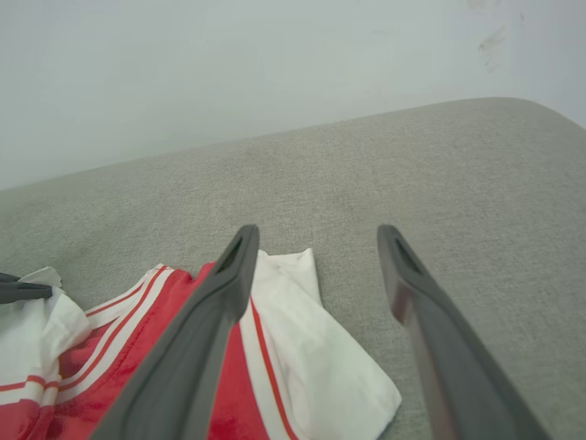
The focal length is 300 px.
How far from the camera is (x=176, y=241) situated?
0.920ft

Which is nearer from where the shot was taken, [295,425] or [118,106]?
[295,425]

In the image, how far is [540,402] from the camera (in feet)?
0.459

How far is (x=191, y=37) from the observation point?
1.688ft

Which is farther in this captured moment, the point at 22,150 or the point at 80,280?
the point at 22,150

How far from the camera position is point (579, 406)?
13.5cm

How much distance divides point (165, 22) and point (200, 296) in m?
0.581

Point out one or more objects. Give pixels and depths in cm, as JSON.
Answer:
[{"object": "pale wall", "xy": [168, 73], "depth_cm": 55.3}]

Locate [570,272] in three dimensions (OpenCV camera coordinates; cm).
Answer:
(18.5, 3.5, 18.3)

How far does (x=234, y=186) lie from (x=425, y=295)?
0.279 metres

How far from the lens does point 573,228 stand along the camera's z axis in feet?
0.675

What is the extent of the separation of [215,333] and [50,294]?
0.268 meters

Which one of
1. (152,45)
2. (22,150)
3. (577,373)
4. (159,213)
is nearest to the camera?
(577,373)

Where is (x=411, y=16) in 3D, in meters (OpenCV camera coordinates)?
(0.199, -0.346, 0.482)

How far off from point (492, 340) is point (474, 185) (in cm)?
14.5

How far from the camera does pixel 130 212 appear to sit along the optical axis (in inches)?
13.16

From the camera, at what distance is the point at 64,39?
20.40 inches

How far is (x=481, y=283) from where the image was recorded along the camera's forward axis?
0.191m
